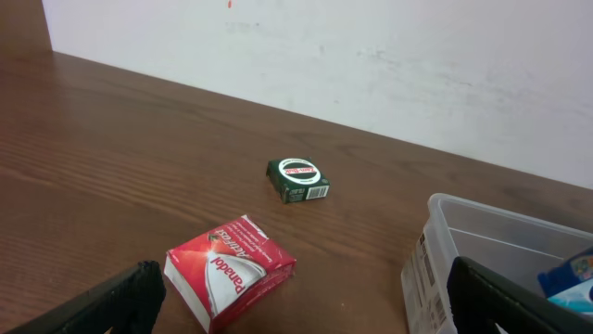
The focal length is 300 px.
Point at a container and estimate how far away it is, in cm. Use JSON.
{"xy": [517, 244], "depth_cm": 29.4}
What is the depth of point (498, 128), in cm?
58.5
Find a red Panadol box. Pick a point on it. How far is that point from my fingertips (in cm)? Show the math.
Where the fingertips would meet: pixel (295, 274), depth ≈ 9.5 cm
Red Panadol box: pixel (225, 268), depth ≈ 23.8 cm
Ahead = object depth - fingertip depth = 23.8 - 9.5 = 14.3 cm
Right of the fingertips ≈ -5.7 cm
Down from the fingertips ≈ 4.6 cm
Straight-line distance = √(ahead² + right² + down²) = √(14.3² + (-5.7)² + 4.6²) = 16.1 cm
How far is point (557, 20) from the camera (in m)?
0.480
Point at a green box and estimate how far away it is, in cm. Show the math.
Position in the image: (299, 181)
Edge pixels: (272, 182), (323, 176)
Size in pixels = √((323 - 272)² + (182 - 176)²) = 51 px
True size ≈ 6.8 cm
Distance = focal length × true size / size in pixels = 300 × 6.8 / 51 = 40.0 cm
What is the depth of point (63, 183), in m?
0.324
